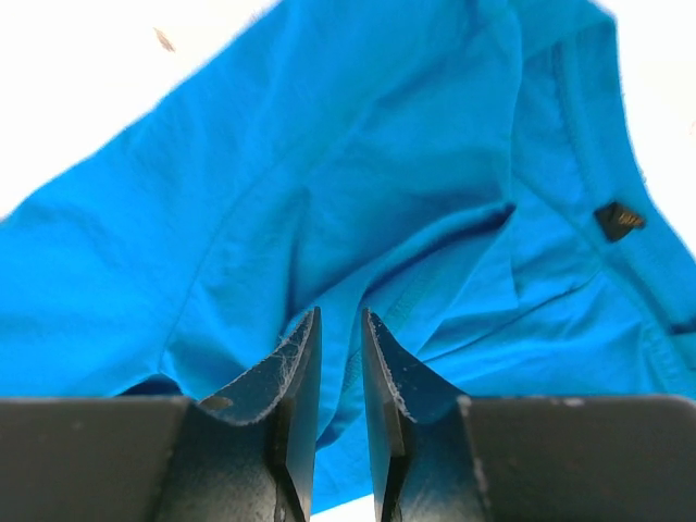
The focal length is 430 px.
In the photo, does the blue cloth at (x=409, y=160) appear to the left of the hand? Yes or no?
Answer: no
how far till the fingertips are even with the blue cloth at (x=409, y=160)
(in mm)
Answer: Close to 64 mm.
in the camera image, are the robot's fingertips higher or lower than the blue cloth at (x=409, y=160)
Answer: The robot's fingertips are lower in the camera image.
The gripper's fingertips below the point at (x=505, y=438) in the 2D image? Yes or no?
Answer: No.
